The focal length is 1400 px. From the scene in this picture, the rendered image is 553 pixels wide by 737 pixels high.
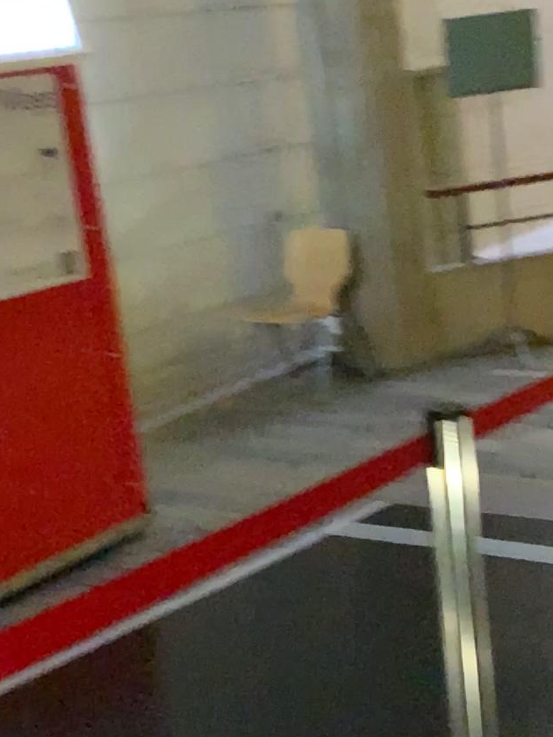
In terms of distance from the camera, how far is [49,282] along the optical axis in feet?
16.2

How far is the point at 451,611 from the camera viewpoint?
2.12m

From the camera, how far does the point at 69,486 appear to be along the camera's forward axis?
4.96 metres

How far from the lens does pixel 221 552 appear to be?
171cm
